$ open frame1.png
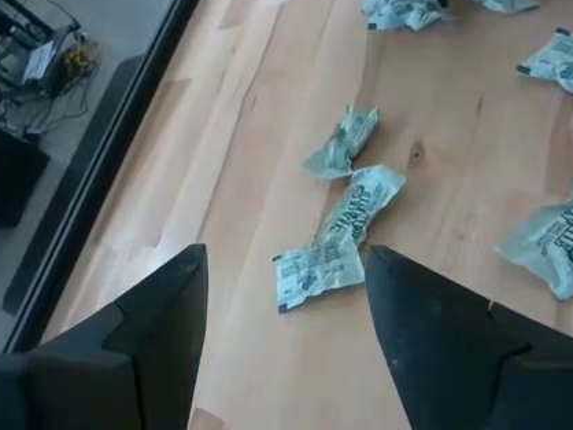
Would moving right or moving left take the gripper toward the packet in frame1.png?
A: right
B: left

A

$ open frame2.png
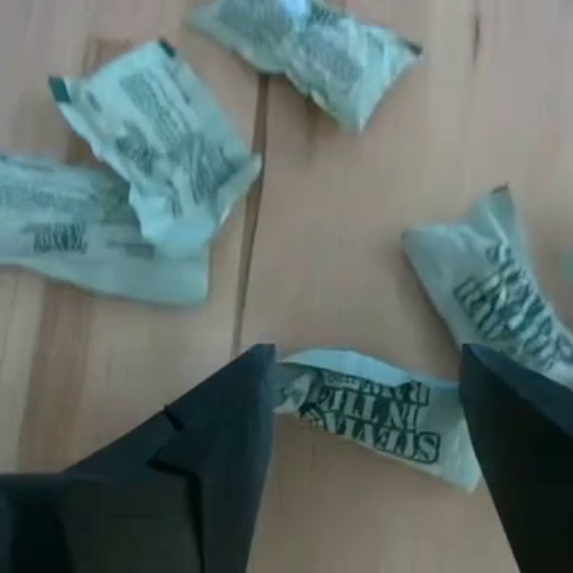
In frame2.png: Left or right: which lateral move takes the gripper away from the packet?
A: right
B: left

A

